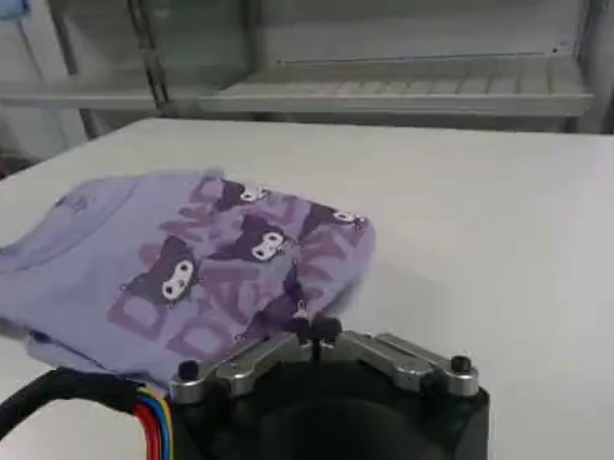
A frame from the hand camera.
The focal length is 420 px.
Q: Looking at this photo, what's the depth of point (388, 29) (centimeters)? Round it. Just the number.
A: 119
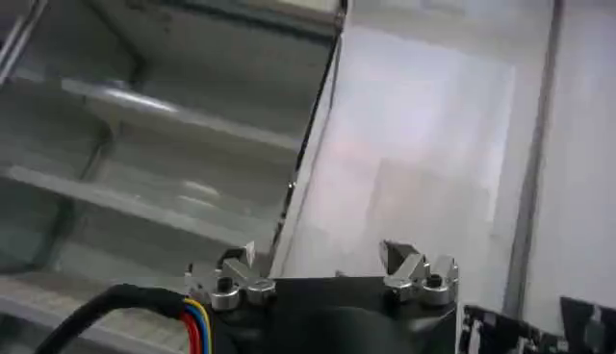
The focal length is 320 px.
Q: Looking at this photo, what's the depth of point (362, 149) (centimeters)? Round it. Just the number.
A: 165
